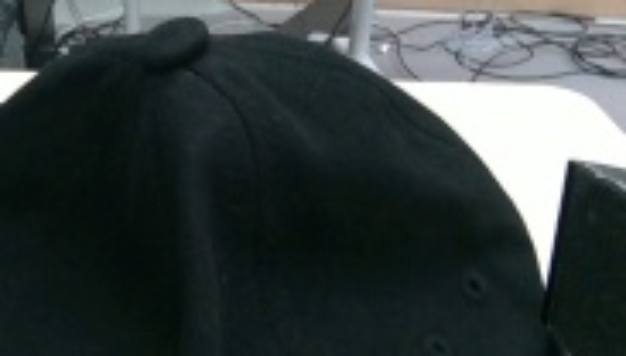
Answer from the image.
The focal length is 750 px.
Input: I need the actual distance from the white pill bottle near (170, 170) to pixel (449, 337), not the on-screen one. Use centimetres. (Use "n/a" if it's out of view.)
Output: n/a
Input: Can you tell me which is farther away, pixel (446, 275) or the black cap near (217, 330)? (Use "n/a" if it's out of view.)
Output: pixel (446, 275)
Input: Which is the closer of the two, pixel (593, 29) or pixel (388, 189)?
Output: pixel (388, 189)
